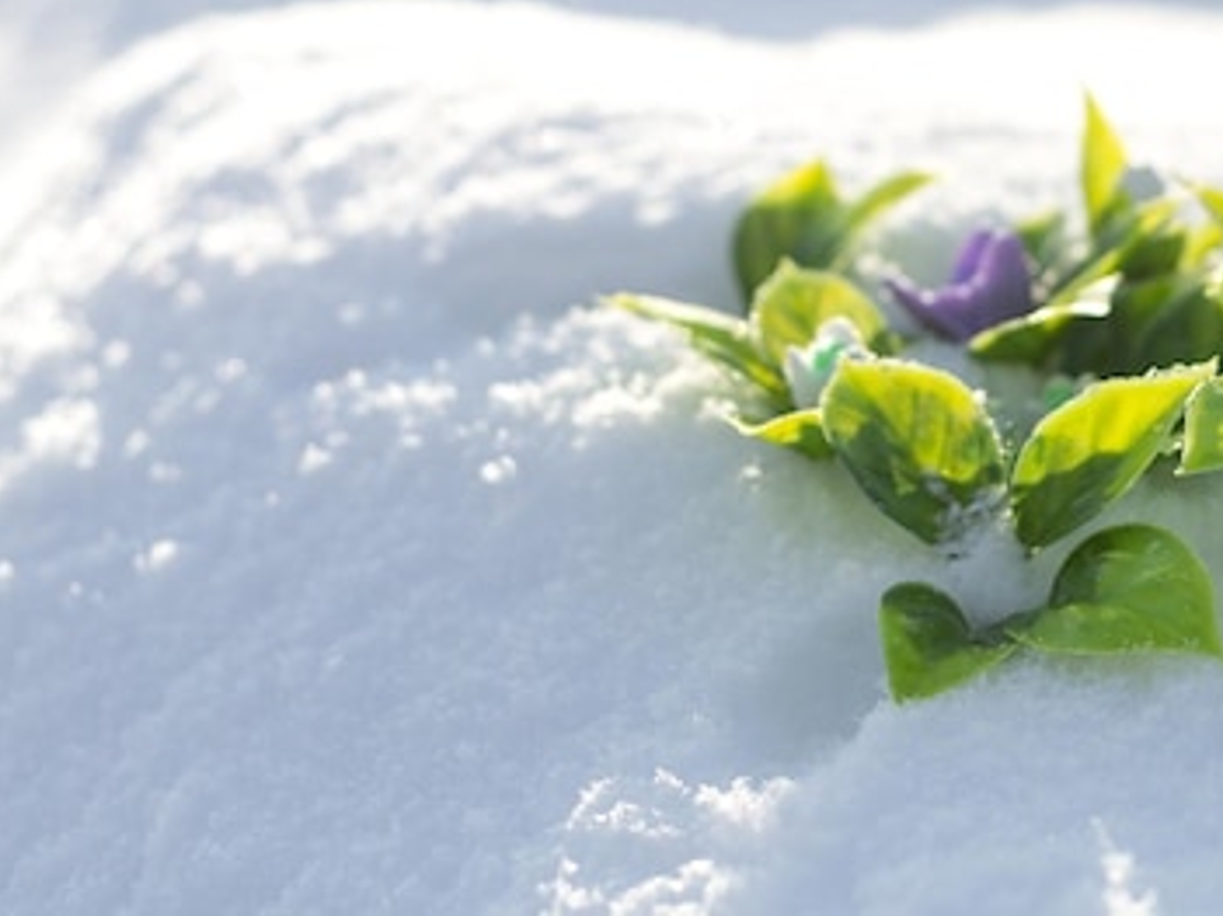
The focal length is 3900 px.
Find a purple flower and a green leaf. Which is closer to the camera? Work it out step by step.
Purple flower: pixel (973, 287), depth ~ 67.1 cm
Green leaf: pixel (1127, 597), depth ~ 59.3 cm
Comparison: 59.3 < 67.1
Closer to the camera: green leaf
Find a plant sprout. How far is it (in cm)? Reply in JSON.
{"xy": [1120, 384], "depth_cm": 60.2}
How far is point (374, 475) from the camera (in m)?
0.664
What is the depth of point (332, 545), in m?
0.652
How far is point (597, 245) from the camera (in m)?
0.720
